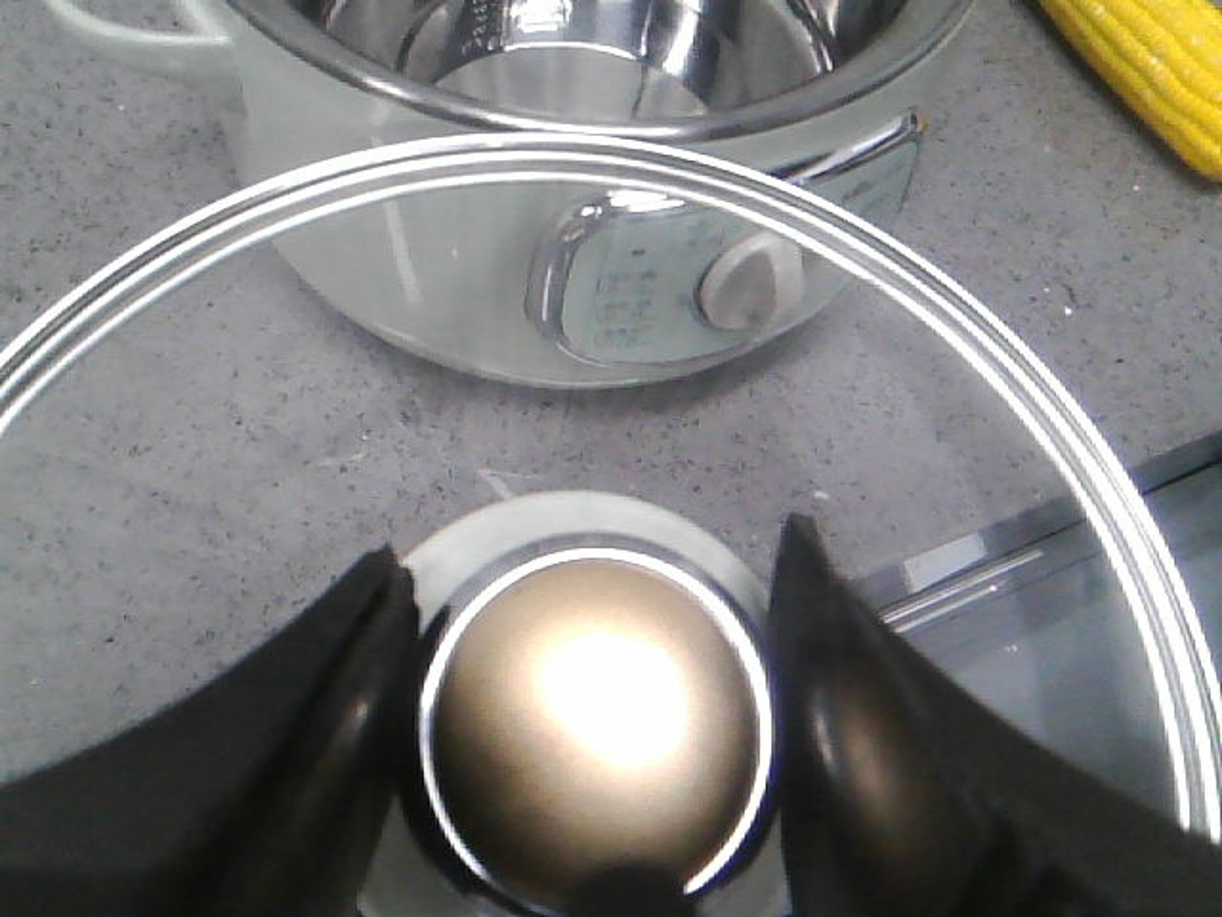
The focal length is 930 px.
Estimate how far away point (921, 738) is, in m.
0.081
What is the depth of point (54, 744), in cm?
26.8
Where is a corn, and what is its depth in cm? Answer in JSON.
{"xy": [1156, 48], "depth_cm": 41.8}
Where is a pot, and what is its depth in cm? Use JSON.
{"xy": [808, 94], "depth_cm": 23.0}
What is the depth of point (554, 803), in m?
0.097
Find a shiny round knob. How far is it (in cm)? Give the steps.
Location: (596, 715)
Edges: (420, 747), (768, 702)
Apparent size = √((768 − 420)² + (747 − 702)²) = 351 px
Real size ≈ 3.8 cm
Distance from the camera = focal length × real size / apparent size = 930 × 3.8 / 351 = 10.1 cm
